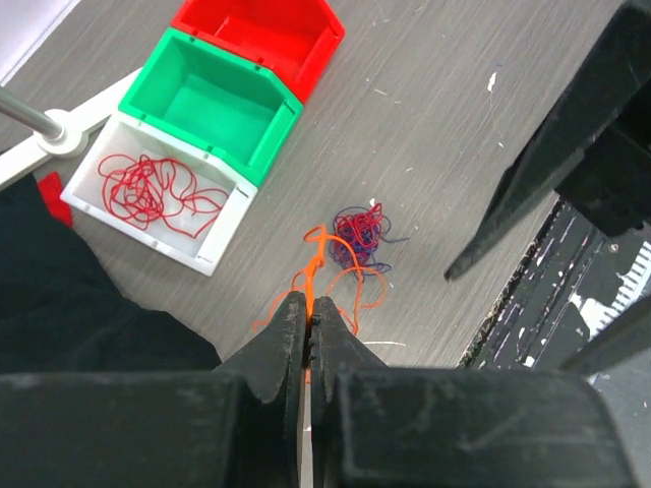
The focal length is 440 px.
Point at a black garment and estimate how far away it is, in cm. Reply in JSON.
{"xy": [45, 317], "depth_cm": 44.8}
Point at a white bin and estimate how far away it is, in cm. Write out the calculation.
Pixel: (128, 137)
Edge pixels: (88, 152), (235, 229)
Span in pixels = sqrt((235 - 88)^2 + (229 - 152)^2) = 166 px
True span ≈ 18.5 cm
Depth = focal length * true span / span in pixels = 440 * 18.5 / 166 = 49.0 cm
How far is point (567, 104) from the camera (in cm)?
16.2
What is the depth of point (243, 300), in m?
0.537
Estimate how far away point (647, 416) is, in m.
0.497
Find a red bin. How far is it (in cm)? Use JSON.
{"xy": [282, 33], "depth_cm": 60.6}
